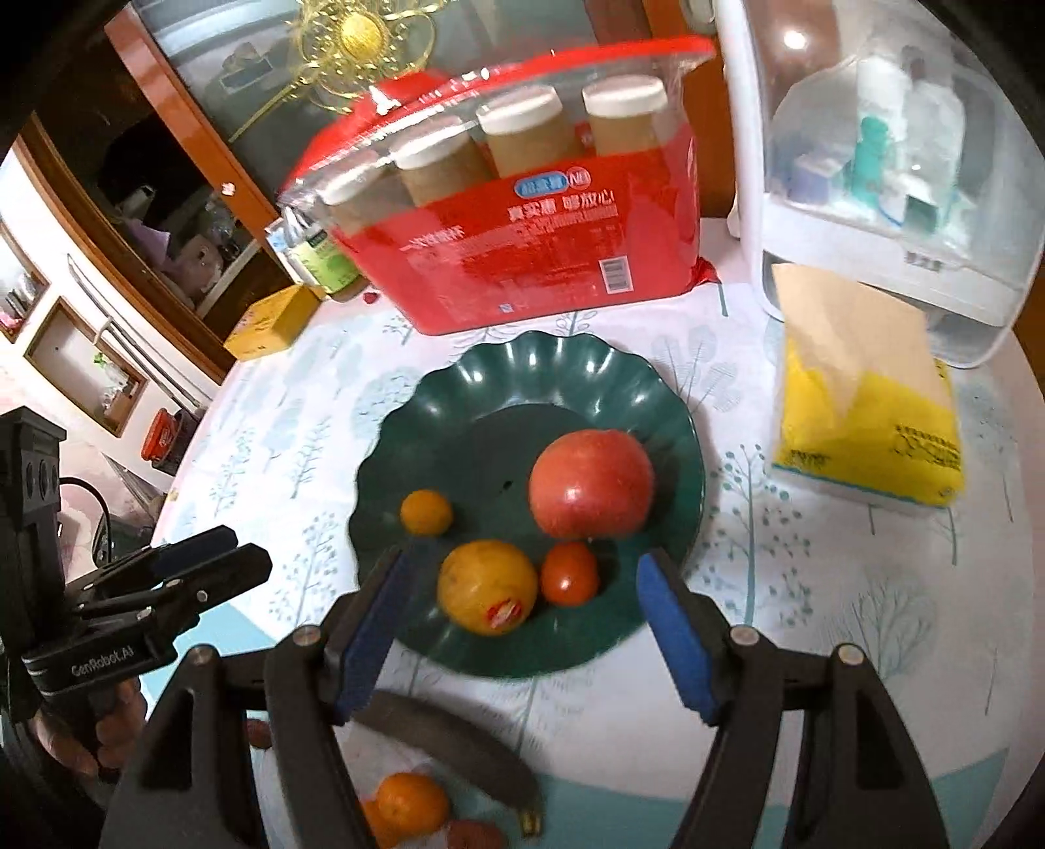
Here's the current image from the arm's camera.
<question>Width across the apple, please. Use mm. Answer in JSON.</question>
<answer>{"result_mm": 63}</answer>
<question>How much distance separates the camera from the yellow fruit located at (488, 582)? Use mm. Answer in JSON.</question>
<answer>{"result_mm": 186}</answer>
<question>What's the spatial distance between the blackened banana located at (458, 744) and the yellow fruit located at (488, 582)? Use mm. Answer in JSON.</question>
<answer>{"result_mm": 97}</answer>
